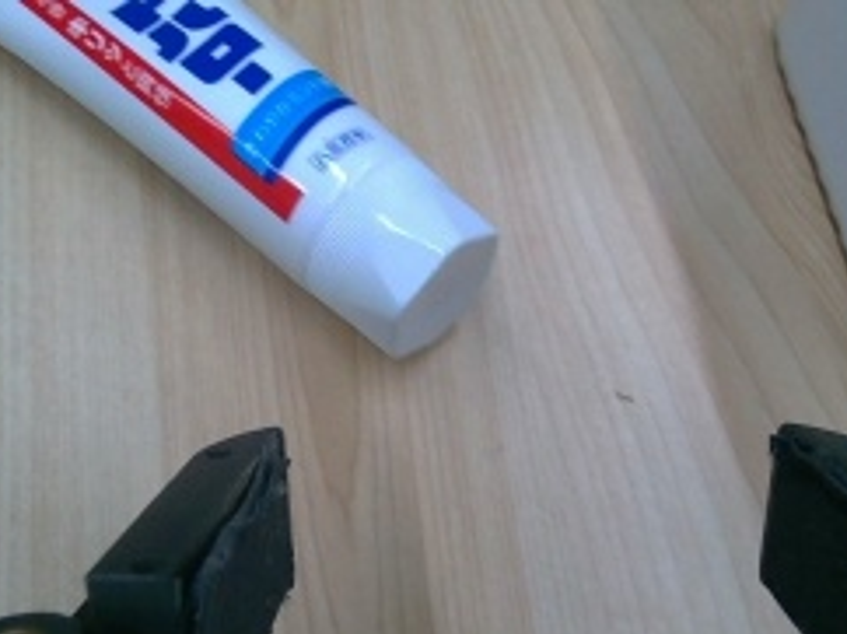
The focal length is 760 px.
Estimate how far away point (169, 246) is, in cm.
18.7
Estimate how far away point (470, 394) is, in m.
0.188
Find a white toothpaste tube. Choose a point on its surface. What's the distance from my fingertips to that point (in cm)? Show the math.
Where the fingertips would meet: pixel (524, 464), depth: about 11.2 cm
White toothpaste tube: pixel (173, 64), depth: about 16.9 cm
Forward = object depth - fingertip depth = 16.9 - 11.2 = 5.7 cm
Right of the fingertips: about -7.4 cm
Down from the fingertips: about -8.6 cm
Straight-line distance = sqrt(forward^2 + right^2 + down^2) = sqrt(5.7^2 + (-7.4)^2 + (-8.6)^2) = 12.7 cm
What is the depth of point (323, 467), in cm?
17.6
